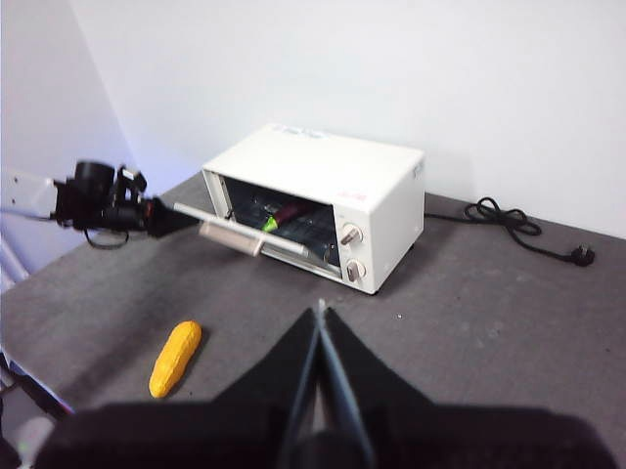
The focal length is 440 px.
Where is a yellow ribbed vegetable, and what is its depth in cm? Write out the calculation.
Pixel: (183, 341)
Endpoints: (153, 397), (193, 321)
Apparent size = sqrt((193 - 153)^2 + (397 - 321)^2) = 86 px
True size ≈ 12.7 cm
Depth = focal length * true size / apparent size = 440 * 12.7 / 86 = 65.0 cm
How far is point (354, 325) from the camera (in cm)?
73.5
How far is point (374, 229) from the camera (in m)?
0.676
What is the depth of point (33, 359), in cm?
75.1
